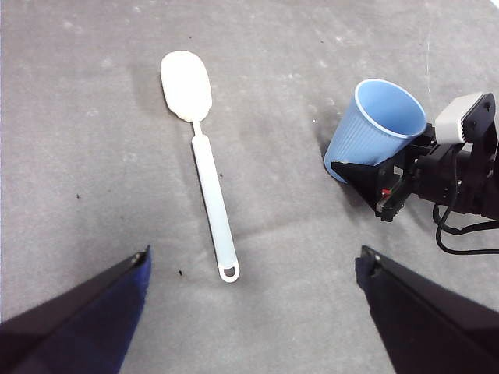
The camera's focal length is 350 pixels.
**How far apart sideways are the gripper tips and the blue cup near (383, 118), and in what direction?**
14.5 centimetres right

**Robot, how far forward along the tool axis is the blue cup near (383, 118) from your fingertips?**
28.8 centimetres

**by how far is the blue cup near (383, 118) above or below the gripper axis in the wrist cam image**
0.4 centimetres up

